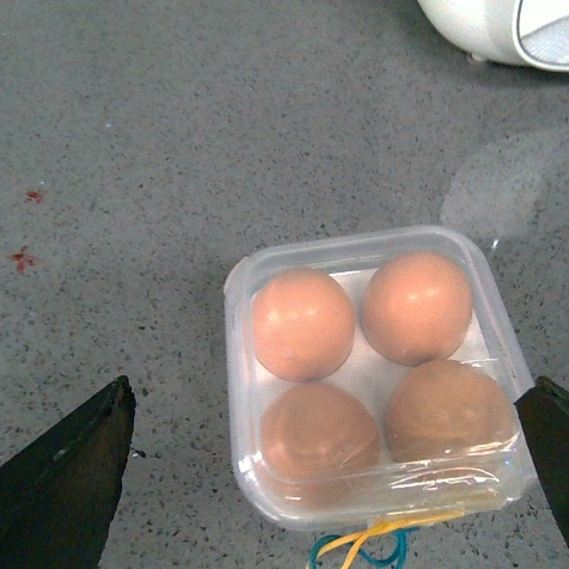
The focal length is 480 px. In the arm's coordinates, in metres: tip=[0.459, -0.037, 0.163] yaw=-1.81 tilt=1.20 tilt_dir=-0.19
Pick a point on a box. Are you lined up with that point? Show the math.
Box: at (459, 484)
Going straight down, the gripper lands at: (331, 477)
Error right in the picture ≈ 0.039 m
Error up in the picture ≈ -0.002 m
Picture right, in the arm's axes = (cos(yaw), sin(yaw)) = (cos(-1.81), sin(-1.81)) = (-0.237, -0.972)
Picture up, in the arm's axes = (-sin(yaw), cos(yaw)) = (0.972, -0.237)
Move = error right · picture right + error up · picture up = 0.039 · (-0.237, -0.972) + (-0.002) · (0.972, -0.237) = (-0.011, -0.037) m
New position = tip + move = (0.459, -0.037) + (-0.011, -0.037) = (0.448, -0.074) m
Length of the move = √((-0.011)² + (-0.037)²) = 0.039 m
Lined up (within 0.02 m)? 0.039 ≥ 0.02, so no
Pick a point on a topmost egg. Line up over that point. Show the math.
Topmost egg: at (417, 298)
Going straight down, the gripper lands at: (331, 477)
Error right in the picture ≈ 0.035 m
Error up in the picture ≈ 0.057 m
Picture right, in the arm's axes = (cos(yaw), sin(yaw)) = (cos(-1.81), sin(-1.81)) = (-0.237, -0.972)
Picture up, in the arm's axes = (-sin(yaw), cos(yaw)) = (0.972, -0.237)
Move = error right · picture right + error up · picture up = 0.035 · (-0.237, -0.972) + 0.057 · (0.972, -0.237) = (0.047, -0.048) m
New position = tip + move = (0.459, -0.037) + (0.047, -0.048) = (0.506, -0.085) m
Length of the move = √(0.047² + (-0.048)²) = 0.067 m
Lined up before the move (within 0.02 m)? 0.067 ≥ 0.02, so no
